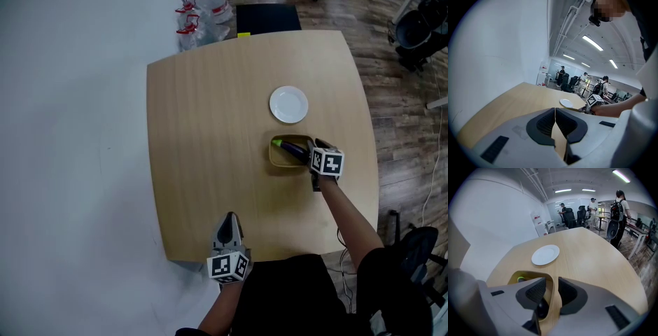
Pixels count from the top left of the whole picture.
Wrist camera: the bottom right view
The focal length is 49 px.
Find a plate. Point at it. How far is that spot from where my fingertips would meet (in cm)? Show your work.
Where the fingertips would meet: at (550, 275), depth: about 10.7 cm
Plate: at (545, 254), depth: about 24.5 cm
Forward = object depth - fingertip depth = 24.5 - 10.7 = 13.8 cm
Right of the fingertips: about -3.2 cm
Down from the fingertips: about -3.9 cm
Straight-line distance = sqrt(forward^2 + right^2 + down^2) = sqrt(13.8^2 + (-3.2)^2 + (-3.9)^2) = 14.7 cm
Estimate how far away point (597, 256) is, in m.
0.16
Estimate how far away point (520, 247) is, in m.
0.49
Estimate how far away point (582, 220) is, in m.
1.55
